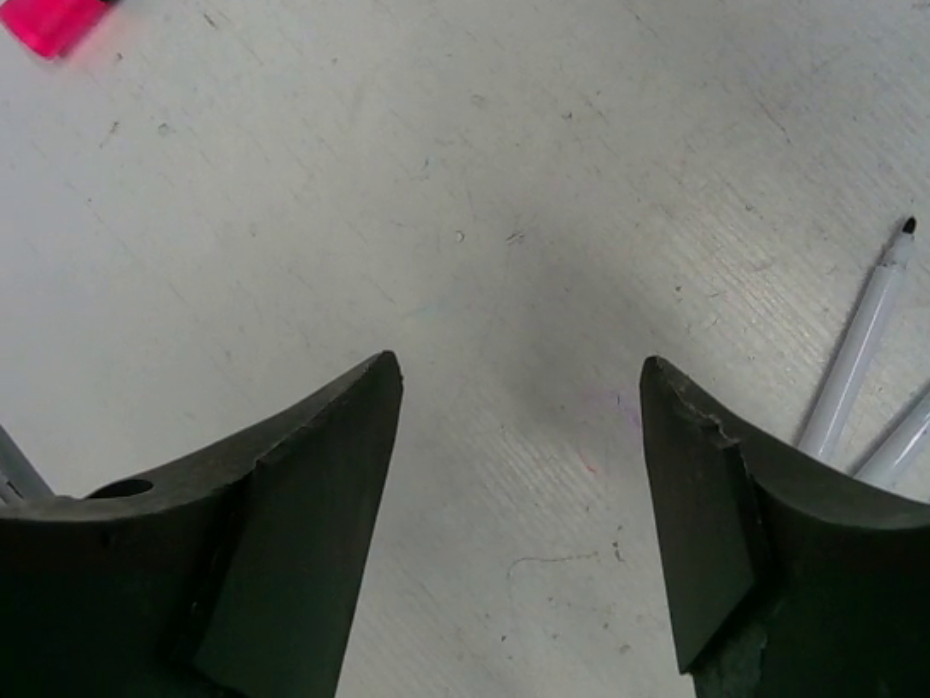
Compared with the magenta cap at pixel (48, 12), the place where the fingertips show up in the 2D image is lower.
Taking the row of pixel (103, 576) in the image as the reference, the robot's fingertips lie above it.
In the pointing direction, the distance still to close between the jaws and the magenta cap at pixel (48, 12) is 6.0 inches.
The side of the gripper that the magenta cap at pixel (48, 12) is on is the left.
